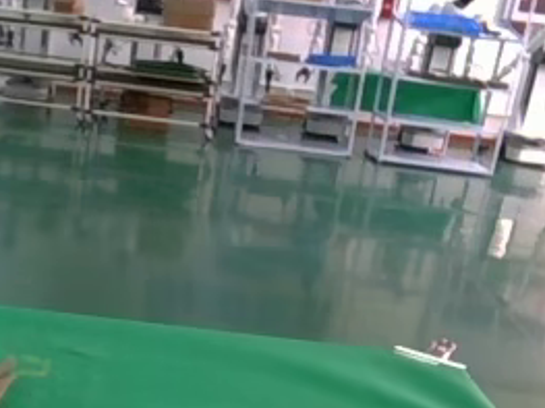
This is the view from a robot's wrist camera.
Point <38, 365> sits 0.7 m from the camera.
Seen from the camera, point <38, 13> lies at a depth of 6.6 m.
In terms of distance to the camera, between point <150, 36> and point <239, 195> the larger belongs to point <150, 36>.
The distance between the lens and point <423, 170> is 6.8 m.
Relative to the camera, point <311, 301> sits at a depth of 3.6 m.
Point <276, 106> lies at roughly 6.9 m from the camera.
